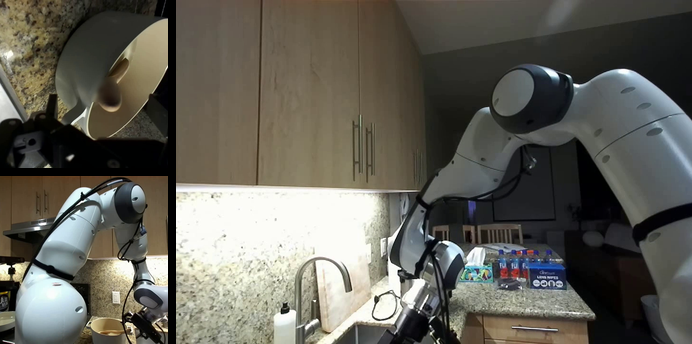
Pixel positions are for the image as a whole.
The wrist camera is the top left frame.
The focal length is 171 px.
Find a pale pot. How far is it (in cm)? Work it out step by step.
Pixel: (89, 51)
Edges: (79, 125), (139, 14)
Apparent size = sqrt((139 - 79)**2 + (125 - 14)**2) = 126 px
True size ~ 19.6 cm
Depth = focal length * true size / apparent size = 171 * 19.6 / 126 = 26.6 cm
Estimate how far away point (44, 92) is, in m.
0.33
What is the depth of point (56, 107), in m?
0.14
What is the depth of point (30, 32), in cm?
24.1
